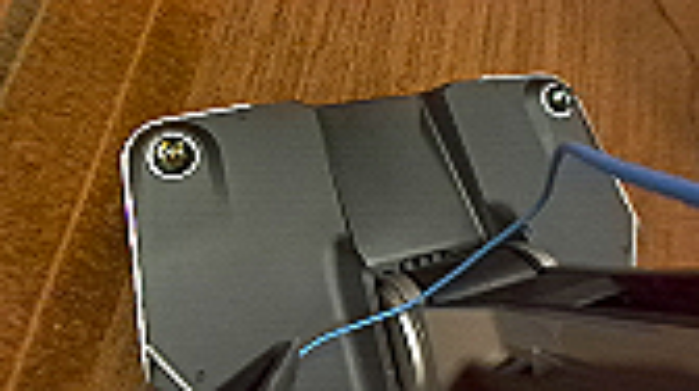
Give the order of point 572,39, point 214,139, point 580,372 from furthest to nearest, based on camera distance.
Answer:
point 572,39 → point 214,139 → point 580,372

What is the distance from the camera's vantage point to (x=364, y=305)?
414 mm

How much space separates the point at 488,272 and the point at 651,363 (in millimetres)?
198

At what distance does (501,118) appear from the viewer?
54.0 centimetres

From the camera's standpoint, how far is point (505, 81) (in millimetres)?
557

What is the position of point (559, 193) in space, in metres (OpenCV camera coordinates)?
(0.298, -0.003, 0.535)

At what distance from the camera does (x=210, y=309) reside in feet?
1.290

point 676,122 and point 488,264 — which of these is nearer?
point 488,264

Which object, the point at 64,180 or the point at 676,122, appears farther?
the point at 676,122

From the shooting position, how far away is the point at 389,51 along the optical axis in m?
0.847

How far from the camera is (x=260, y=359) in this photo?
11.4 cm

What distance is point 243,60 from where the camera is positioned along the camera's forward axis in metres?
0.758

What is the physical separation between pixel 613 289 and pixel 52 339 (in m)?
0.755

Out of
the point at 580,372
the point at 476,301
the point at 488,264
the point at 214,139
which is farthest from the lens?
the point at 214,139

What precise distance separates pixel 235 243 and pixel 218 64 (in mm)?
475

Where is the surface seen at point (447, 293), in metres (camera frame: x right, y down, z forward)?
(0.091, 0.091, 0.351)

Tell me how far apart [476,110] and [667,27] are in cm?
97.1

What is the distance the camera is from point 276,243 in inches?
16.57

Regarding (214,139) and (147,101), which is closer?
(214,139)

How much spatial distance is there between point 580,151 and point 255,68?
0.665 meters

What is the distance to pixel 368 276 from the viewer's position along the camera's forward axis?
1.344 feet

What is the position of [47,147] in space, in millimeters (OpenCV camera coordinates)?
(-511, -82, 639)

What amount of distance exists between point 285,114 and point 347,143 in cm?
9.0
